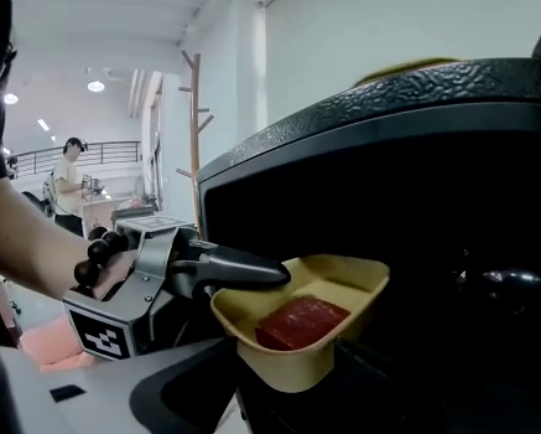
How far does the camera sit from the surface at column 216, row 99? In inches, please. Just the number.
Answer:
47.8
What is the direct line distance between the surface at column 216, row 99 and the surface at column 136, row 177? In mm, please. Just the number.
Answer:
5643
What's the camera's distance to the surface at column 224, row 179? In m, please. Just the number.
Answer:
0.193
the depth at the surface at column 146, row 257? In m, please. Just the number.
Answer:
0.141
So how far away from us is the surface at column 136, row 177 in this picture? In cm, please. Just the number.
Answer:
535.8
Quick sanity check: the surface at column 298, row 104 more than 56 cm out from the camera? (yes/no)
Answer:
Yes.
